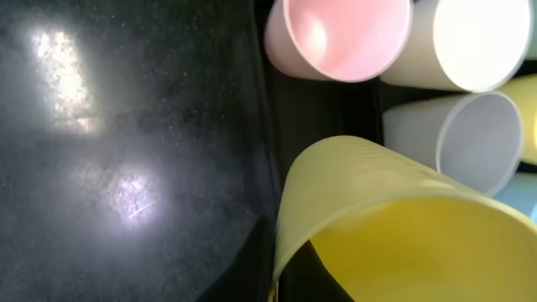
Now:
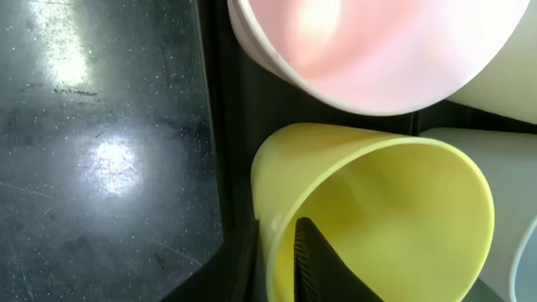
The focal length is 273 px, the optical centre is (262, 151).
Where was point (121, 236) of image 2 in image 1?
[198, 197]
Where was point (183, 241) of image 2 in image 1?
[237, 199]
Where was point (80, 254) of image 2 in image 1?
[172, 210]
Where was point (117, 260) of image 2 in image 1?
[196, 214]
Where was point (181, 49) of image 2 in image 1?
[232, 74]
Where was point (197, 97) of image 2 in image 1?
[243, 102]
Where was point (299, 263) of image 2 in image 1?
on the gripper
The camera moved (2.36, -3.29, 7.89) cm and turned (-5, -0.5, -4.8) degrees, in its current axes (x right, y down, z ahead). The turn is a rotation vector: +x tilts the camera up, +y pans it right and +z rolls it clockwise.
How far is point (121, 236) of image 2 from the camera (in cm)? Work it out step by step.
Match in image 1: (198, 197)
Lens distortion: small
Without the rotation = (198, 197) rotated by (5, 0.5, 4.8) degrees = (199, 167)
Parallax in x = 199 - 121 = 78 px
Pixels from centre = 199 - 262 = -63 px
Depth = (focal length * move right - pixels from centre * move ahead) / parallax = (273 * 2.36 - (-63) * 7.89) / 78 = (644.28 - (-497.07)) / 78 = 1141.35 / 78 = 14.6 cm
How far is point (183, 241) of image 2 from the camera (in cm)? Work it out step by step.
Match in image 1: (237, 199)
Lens distortion: small
Without the rotation = (237, 199) rotated by (5, 0.5, 4.8) degrees = (237, 173)
Parallax in y = 173 - 241 = -68 px
Pixels from centre = 173 - 151 = 22 px
Depth = (focal length * move down - pixels from centre * move ahead) / parallax = (273 * (-3.29) - 22 * 7.89) / (-68) = (-898.17 - 173.58) / (-68) = -1071.75 / (-68) = 15.8 cm
